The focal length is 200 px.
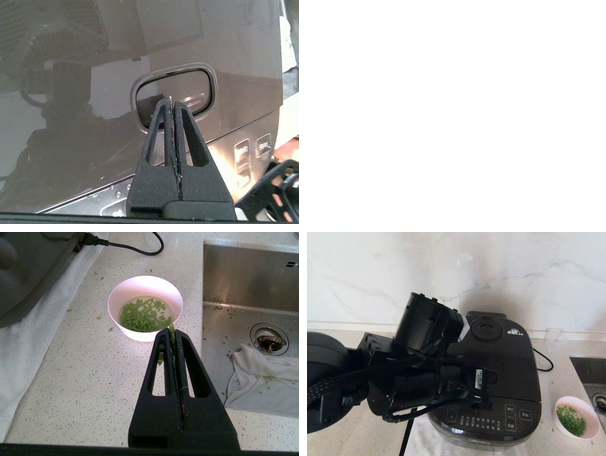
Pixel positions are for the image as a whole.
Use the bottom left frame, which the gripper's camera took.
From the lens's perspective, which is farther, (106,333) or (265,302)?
(265,302)

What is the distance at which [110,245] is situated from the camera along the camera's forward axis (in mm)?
436

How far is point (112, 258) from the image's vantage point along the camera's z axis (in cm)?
43.3

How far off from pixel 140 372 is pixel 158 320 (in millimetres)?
93

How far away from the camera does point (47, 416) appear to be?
0.291 metres

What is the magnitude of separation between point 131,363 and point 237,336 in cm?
40.1

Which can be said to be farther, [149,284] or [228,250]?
[228,250]

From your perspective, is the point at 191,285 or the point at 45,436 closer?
the point at 45,436

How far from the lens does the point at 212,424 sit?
67 mm

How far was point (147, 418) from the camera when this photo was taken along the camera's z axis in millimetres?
71

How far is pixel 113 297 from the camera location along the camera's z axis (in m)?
0.327

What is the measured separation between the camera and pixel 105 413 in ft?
0.943

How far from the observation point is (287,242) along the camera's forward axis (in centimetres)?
47.3

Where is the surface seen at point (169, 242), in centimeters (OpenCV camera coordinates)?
(4.6, -23.3, 45.8)

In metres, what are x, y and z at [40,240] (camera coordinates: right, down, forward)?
(-0.149, -0.140, 0.273)

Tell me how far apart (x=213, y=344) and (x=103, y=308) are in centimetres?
35.1

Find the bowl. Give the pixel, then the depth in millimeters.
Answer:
(144,291), 357 millimeters

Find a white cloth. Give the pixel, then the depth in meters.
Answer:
[289,378], 0.524 meters

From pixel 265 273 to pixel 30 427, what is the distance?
62.4cm
